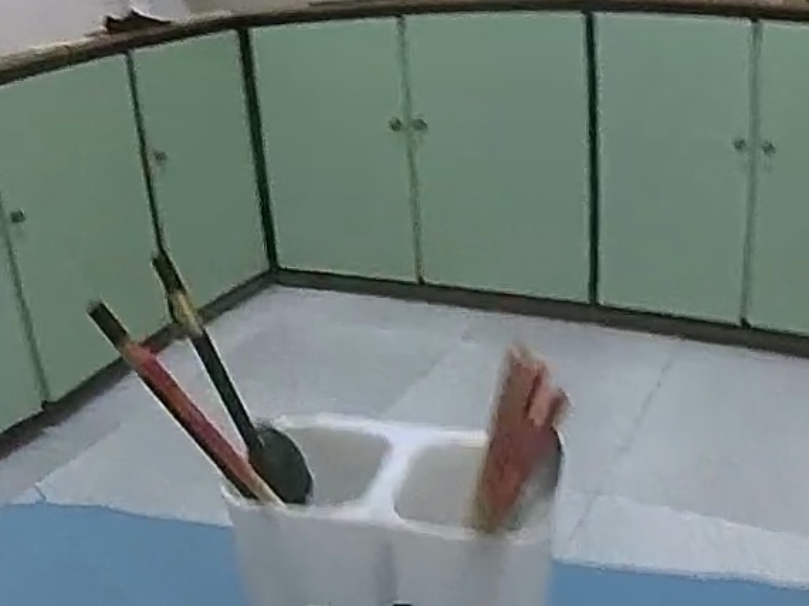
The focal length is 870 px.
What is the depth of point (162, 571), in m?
0.526
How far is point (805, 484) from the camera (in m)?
1.355
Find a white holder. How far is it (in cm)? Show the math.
Location: (381, 534)
Endpoints: (234, 541), (548, 579)
Span in pixels = sqrt((548 - 234)**2 + (579 - 541)**2) = 316 px
Real span ~ 14.0 cm
Distance from the camera = focal length * real span / span in pixels = 870 * 14.0 / 316 = 38.5 cm
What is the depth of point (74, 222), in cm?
176.5
